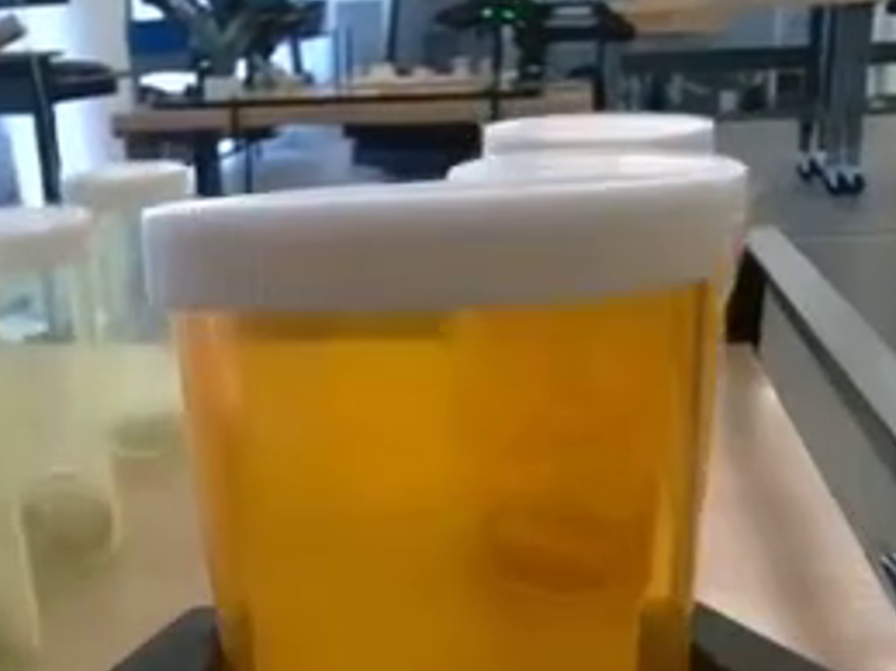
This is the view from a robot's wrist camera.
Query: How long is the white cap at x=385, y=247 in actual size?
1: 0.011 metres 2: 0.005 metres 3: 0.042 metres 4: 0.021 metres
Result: 3: 0.042 metres
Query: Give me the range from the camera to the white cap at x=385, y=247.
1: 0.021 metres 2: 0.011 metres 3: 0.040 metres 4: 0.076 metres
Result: 4: 0.076 metres
